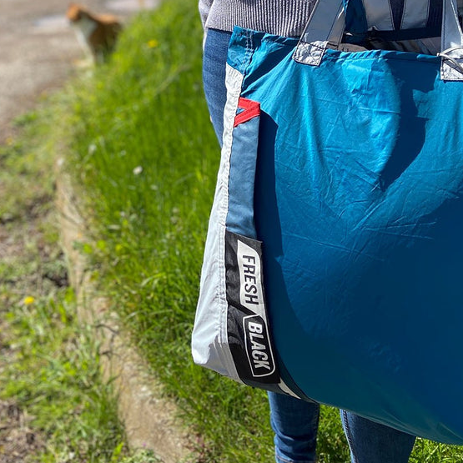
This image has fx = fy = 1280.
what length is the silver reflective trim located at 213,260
about 0.34 m
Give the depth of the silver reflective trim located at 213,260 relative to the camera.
about 1.45 m
